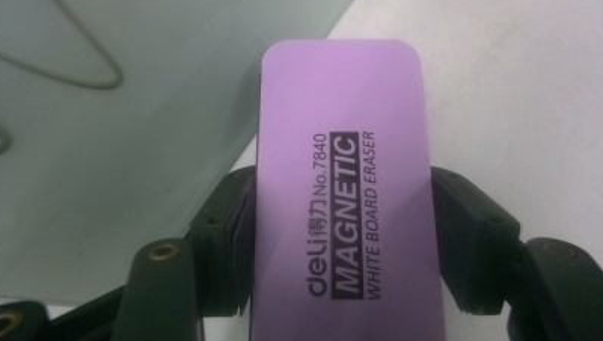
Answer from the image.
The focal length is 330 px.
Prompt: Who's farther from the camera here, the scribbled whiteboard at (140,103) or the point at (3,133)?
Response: The scribbled whiteboard at (140,103)

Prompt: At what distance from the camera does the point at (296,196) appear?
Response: 8.4 centimetres

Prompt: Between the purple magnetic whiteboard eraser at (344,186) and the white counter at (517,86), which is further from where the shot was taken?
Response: The white counter

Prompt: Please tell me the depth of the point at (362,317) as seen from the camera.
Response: 7.7 centimetres

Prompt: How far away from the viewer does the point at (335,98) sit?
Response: 8.8 centimetres

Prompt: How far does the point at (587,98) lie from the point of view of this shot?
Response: 13.4 centimetres

